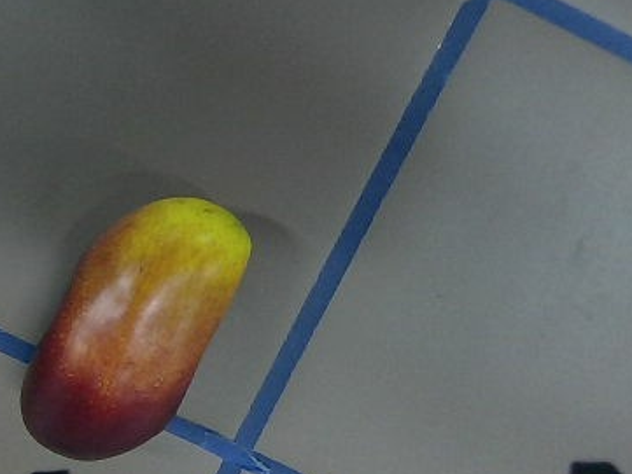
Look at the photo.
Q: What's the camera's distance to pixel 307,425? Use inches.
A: It's about 14 in away.
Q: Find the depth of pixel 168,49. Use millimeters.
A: Pixel 168,49 sits about 318 mm away.
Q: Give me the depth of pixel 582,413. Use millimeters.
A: Estimated at 358 mm.
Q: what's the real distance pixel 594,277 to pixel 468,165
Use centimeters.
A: 7 cm
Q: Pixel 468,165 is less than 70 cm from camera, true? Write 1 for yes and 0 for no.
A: 1
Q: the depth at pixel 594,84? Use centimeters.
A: Roughly 33 cm.
